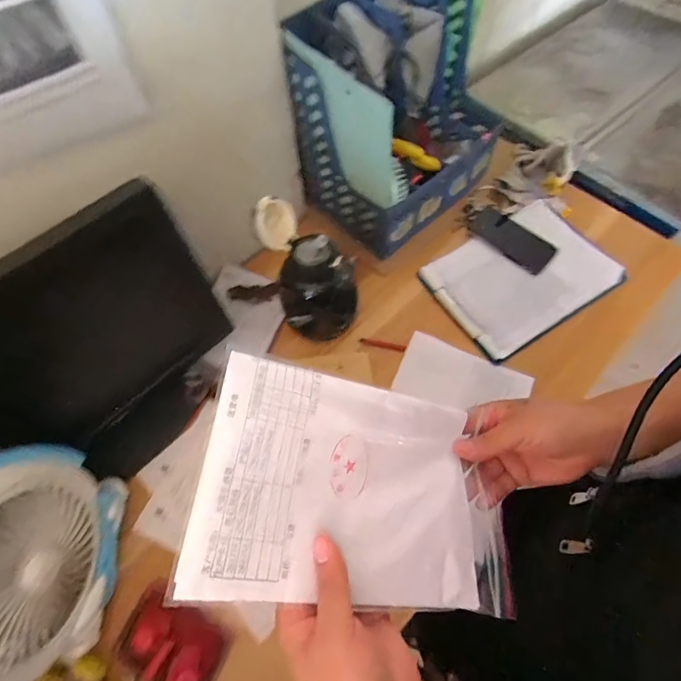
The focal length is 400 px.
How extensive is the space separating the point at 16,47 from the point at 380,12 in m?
0.502

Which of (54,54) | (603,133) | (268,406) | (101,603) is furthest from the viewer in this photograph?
(603,133)

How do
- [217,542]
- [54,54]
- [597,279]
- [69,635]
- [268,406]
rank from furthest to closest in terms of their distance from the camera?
[597,279] > [69,635] > [54,54] > [268,406] > [217,542]

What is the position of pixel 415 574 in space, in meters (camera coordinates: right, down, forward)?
(0.054, 0.170, 0.292)

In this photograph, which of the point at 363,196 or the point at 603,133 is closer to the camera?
the point at 363,196

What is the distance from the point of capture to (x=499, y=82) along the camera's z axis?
3.452 feet

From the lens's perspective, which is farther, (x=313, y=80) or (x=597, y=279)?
(x=597, y=279)

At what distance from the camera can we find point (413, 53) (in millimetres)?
650

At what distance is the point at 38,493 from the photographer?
0.445m

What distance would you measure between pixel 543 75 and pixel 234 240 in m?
0.997

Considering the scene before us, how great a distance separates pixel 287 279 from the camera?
58.0 cm

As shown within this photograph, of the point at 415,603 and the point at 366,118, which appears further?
the point at 366,118

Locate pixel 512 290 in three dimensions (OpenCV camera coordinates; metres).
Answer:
(0.316, -0.092, 0.740)

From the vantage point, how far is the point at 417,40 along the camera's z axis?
0.645 metres

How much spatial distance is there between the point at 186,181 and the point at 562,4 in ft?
5.703

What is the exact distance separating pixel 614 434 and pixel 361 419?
203mm

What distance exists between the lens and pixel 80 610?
480mm

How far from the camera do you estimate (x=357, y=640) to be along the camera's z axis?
0.238 m

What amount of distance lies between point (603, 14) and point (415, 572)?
154.0 cm

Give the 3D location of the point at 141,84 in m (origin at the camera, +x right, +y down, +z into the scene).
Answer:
(-0.220, -0.284, 0.445)

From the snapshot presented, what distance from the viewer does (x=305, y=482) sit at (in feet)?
0.929

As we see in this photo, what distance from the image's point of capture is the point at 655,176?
89.2cm

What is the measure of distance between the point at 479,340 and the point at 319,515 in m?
0.498
